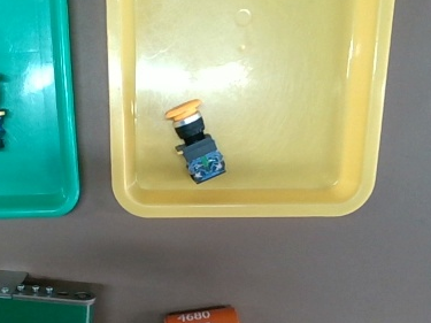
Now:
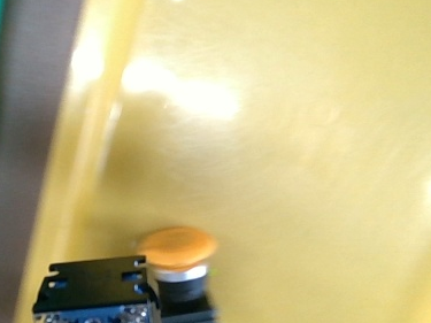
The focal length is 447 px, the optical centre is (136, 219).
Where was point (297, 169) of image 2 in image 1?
[239, 52]
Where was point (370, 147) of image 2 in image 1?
[276, 28]
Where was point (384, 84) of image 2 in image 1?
out of view
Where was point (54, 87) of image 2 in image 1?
[101, 47]
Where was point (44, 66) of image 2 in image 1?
[93, 38]
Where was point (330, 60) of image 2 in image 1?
out of view
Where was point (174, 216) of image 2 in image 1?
[180, 98]
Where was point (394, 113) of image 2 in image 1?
[283, 5]
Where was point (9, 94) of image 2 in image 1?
[80, 57]
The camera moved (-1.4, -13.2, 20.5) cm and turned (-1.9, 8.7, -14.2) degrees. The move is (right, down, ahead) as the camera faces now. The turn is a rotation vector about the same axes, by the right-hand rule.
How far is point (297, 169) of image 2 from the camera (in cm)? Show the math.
Match in image 1: (239, 52)
Lens distortion: small
Without the rotation = (239, 52) rotated by (1.9, -8.7, 14.2) degrees = (209, 62)
Shift in y = 62 − 169 = -107 px
Pixels from centre = 62 − 219 = -157 px
Depth = (focal length × move down − pixels from centre × move ahead) ÷ shift = (447 × (-13.2) − (-157) × 20.5) ÷ (-107) = (-5900.4 − (-3218.5)) ÷ (-107) = -2681.9 ÷ (-107) = 25.1 cm
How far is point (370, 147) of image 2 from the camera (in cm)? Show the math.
Match in image 1: (276, 28)
Lens distortion: small
Without the rotation = (276, 28) rotated by (1.9, -8.7, 14.2) degrees = (249, 50)
Shift in x = 249 − 370 = -121 px
Pixels from centre = 249 − 136 = 113 px
Depth = (focal length × move right − pixels from centre × move ahead) ÷ shift = (447 × (-1.4) − 113 × 20.5) ÷ (-121) = (-625.8 − 2316.5) ÷ (-121) = -2942.3 ÷ (-121) = 24.3 cm
